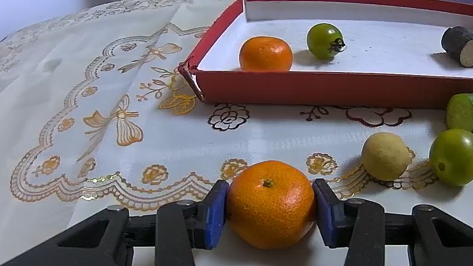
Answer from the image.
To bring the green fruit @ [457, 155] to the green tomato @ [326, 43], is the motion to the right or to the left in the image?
left

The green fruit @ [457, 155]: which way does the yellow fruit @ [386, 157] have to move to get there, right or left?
right

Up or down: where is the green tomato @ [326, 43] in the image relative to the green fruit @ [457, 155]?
up

